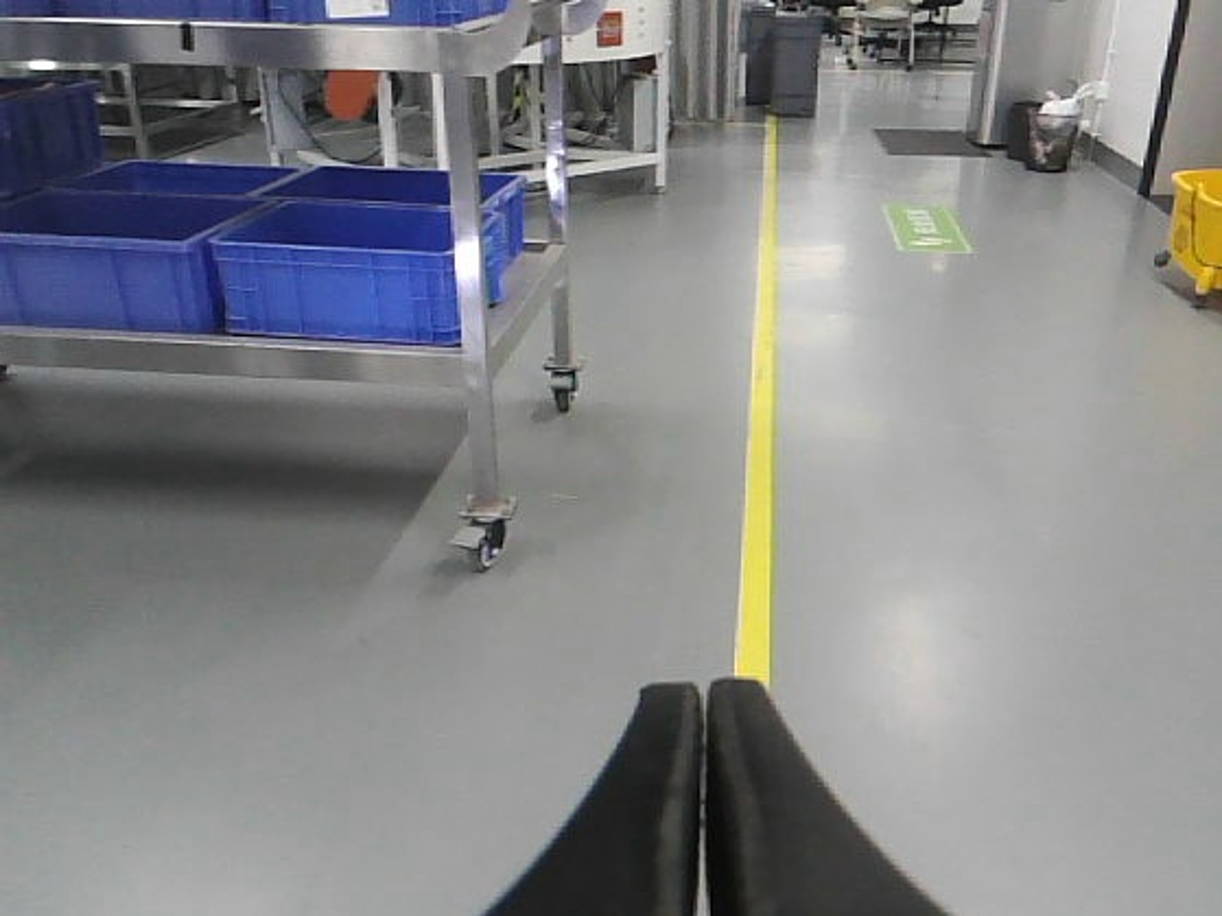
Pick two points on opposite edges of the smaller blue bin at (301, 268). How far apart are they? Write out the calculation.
Real size: about 39.6 cm
Edge pixels: (218, 264), (454, 276)
Apparent size = sqrt((454 - 218)^2 + (276 - 264)^2) = 236 px
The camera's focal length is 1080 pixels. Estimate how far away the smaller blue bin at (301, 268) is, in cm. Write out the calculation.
Depth = focal length * real size / apparent size = 1080 * 39.6 / 236 = 181.2 cm
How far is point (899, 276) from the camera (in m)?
3.76
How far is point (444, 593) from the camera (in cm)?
189.4
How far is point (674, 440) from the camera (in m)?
2.50
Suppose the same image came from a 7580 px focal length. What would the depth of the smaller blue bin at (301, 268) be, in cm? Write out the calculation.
Depth = focal length * real size / apparent size = 7580 * 39.6 / 236 = 1271.9 cm
